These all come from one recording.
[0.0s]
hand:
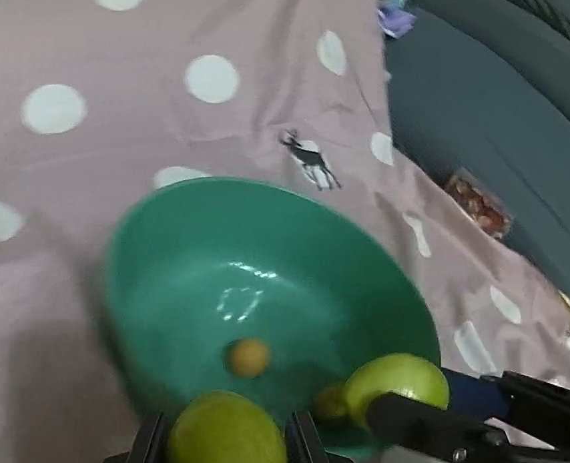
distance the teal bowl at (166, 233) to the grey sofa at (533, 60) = 0.88 meters.
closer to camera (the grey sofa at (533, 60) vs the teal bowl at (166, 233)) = The teal bowl.
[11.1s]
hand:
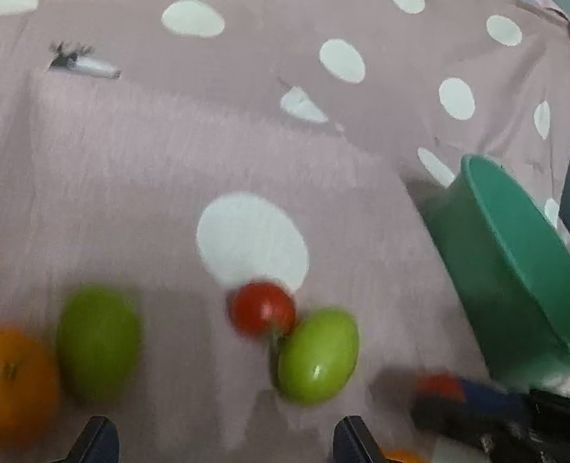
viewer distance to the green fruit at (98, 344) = 0.13 meters.
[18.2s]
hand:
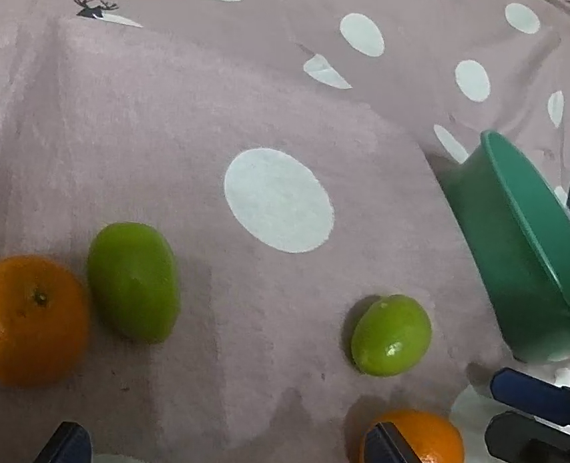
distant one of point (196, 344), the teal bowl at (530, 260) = The teal bowl at (530, 260).
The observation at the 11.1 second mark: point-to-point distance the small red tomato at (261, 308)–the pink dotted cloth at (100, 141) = 0.14 meters.
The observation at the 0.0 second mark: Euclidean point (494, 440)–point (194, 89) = 0.50 meters.
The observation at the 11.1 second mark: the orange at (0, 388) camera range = 0.09 meters.
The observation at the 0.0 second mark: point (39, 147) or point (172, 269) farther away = Point (39, 147).
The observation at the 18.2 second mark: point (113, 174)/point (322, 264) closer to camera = Point (113, 174).
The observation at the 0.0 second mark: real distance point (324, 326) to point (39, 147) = 0.33 meters.
